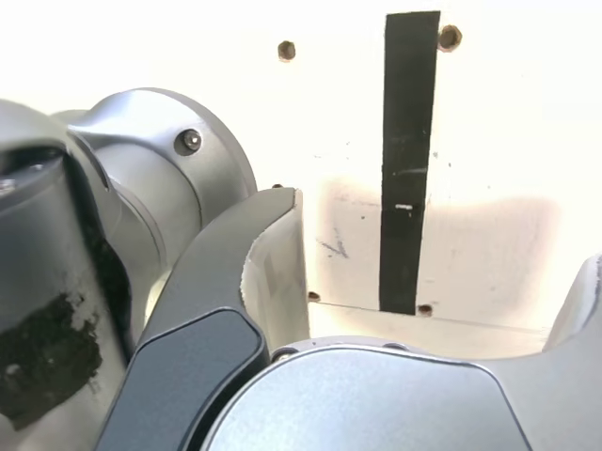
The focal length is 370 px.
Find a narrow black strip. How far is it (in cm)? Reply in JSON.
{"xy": [410, 33], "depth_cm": 13.9}
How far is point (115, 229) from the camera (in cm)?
12.8
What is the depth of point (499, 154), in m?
0.152
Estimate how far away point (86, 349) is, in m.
0.123
